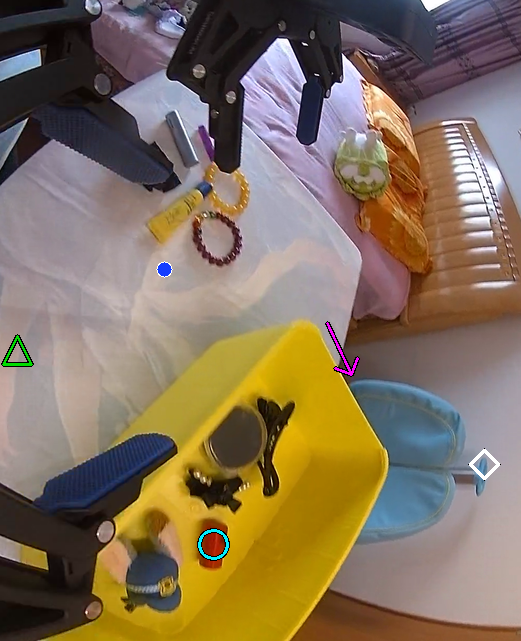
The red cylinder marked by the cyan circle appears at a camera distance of 27 cm.
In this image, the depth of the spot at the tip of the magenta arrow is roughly 141 cm.
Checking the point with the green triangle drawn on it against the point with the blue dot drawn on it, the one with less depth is the point with the green triangle drawn on it.
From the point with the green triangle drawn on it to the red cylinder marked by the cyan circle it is 27 cm.
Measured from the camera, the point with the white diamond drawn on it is 69 cm away.
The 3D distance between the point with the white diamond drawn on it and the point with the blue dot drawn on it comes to 95 cm.
